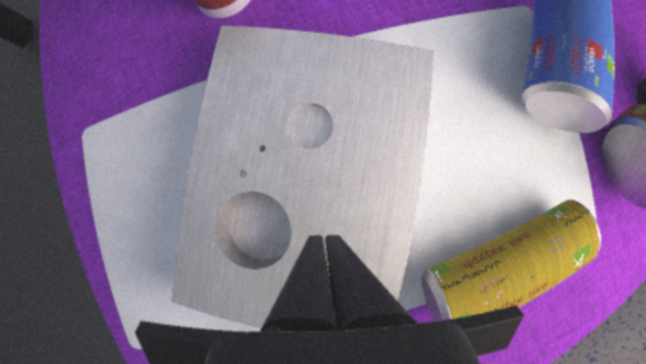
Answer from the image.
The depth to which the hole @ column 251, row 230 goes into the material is 3.0 cm.
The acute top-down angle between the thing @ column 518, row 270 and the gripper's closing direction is 18 deg.
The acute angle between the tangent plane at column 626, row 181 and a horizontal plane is 90 deg.
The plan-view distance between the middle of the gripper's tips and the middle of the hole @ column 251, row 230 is 4.8 cm.
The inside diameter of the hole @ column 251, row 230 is 5.0 cm.
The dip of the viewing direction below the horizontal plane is 87 deg.
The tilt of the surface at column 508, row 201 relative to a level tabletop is 0 deg.
